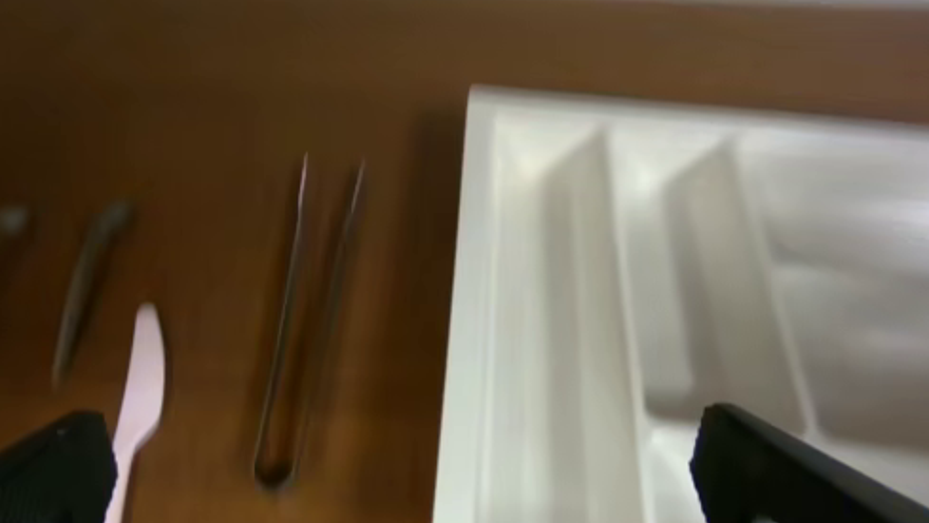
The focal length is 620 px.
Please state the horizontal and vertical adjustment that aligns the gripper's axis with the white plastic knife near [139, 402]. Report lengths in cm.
14.8 left, 16.6 down

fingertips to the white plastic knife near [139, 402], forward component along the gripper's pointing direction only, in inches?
7.5

